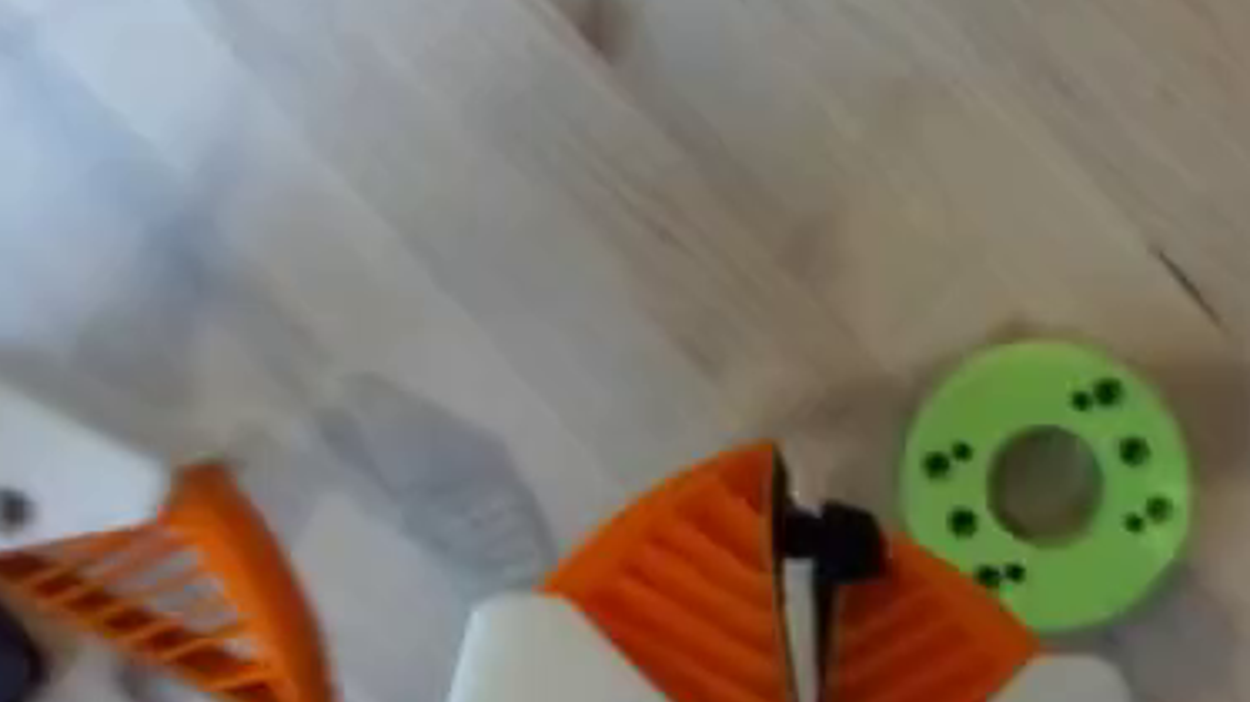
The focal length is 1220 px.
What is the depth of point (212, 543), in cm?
24.0
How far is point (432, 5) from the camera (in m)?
0.399
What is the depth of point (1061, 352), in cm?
37.6
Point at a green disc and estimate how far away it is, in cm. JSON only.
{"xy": [1034, 392], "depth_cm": 37.6}
